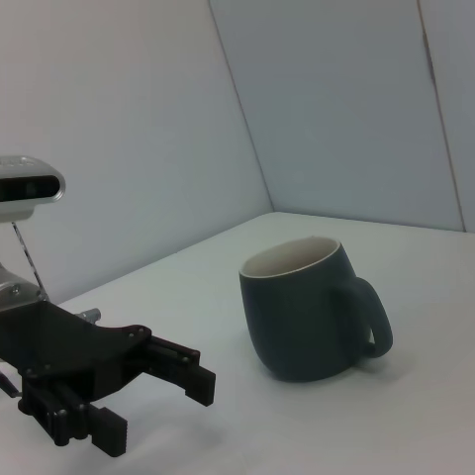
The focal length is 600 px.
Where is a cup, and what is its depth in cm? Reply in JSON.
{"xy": [314, 314], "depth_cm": 42.9}
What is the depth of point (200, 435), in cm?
42.3
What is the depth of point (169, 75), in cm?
88.0
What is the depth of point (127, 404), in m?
0.498
